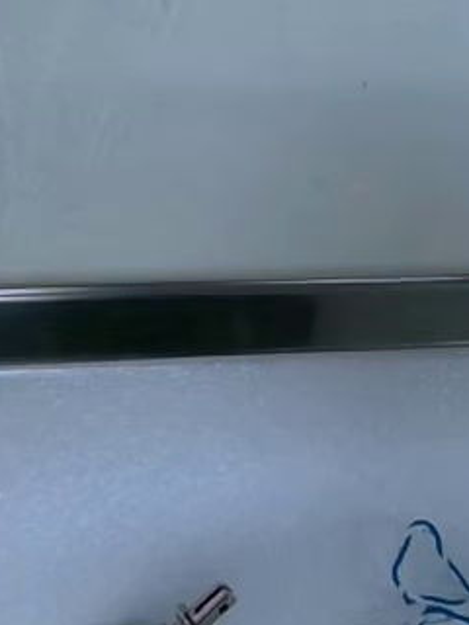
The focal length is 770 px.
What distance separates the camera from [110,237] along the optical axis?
0.14 m

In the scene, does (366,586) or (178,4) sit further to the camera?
(366,586)

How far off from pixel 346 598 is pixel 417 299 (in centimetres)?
6.9

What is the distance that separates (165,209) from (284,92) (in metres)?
0.03

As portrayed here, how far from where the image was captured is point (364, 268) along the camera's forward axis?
152mm

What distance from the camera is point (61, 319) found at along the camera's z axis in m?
0.14

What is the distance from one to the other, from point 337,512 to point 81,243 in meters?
0.08

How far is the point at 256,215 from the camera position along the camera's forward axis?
146 millimetres

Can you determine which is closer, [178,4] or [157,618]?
[178,4]

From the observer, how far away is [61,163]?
0.14 m

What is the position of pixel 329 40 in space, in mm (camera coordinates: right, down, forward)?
(17, -48, 142)

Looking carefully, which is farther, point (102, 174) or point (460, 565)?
point (460, 565)

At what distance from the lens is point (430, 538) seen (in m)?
0.17

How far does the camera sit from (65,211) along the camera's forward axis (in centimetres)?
14.0

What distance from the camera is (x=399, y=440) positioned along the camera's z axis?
0.16m

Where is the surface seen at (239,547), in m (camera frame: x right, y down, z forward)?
(0.001, 0.050, 0.160)

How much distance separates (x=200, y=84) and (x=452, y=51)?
4.6 cm

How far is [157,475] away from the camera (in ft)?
0.50

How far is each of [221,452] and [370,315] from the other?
40 millimetres

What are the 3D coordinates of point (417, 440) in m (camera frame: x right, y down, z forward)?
(0.039, 0.027, 0.161)

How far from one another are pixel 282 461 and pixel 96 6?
91mm
